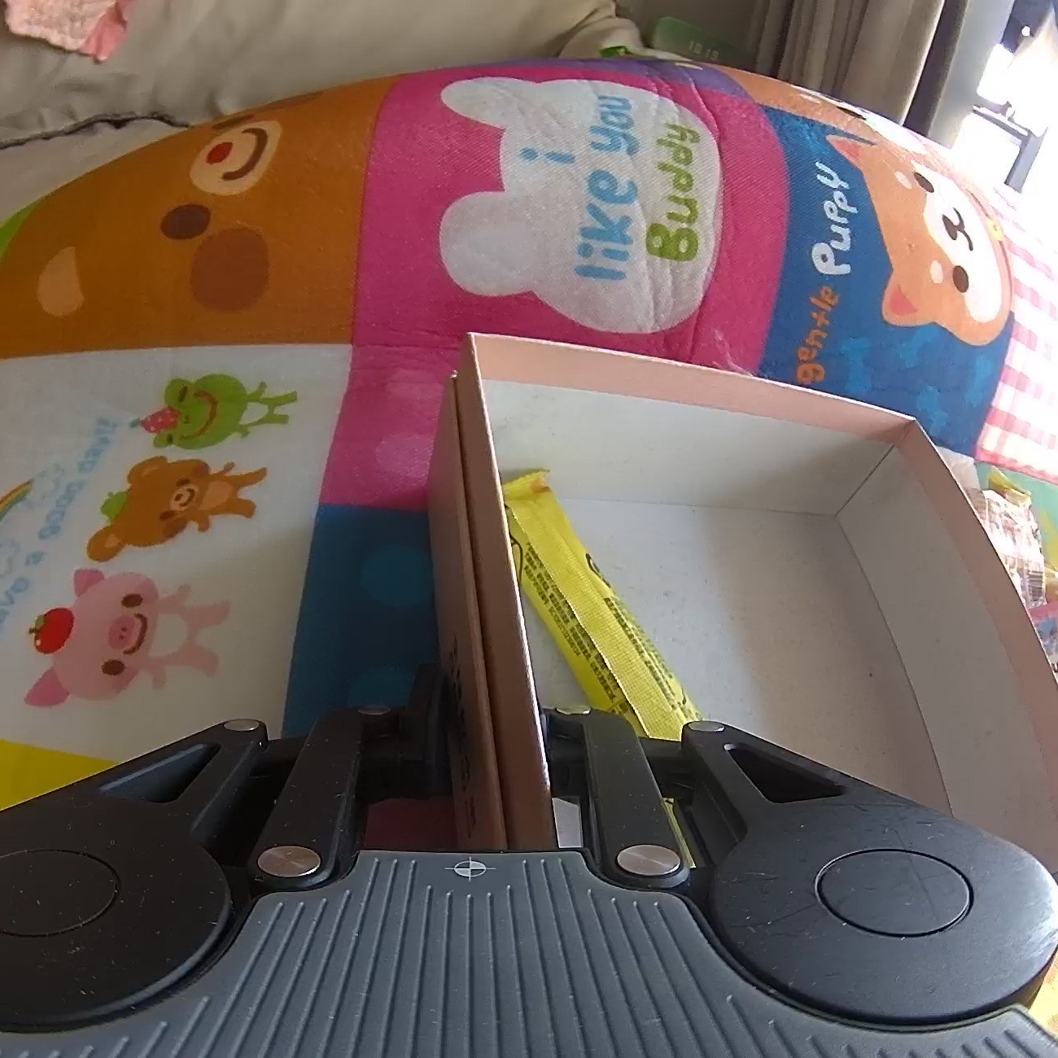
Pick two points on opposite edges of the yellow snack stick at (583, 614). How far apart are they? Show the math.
Real span ~ 2.3 cm
Endpoints: (551, 635), (615, 594)
Span in the image = sqrt((615 - 551)**2 + (635 - 594)**2) = 76 px
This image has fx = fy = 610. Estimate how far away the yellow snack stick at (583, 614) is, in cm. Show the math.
Distance from the camera = focal length * real span / span in the image = 610 * 2.3 / 76 = 18.5 cm
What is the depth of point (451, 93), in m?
0.236
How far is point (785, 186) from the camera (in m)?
0.241
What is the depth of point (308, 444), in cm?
22.7
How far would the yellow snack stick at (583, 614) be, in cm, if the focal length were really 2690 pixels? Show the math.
Distance from the camera = focal length * real span / span in the image = 2690 * 2.3 / 76 = 81.4 cm
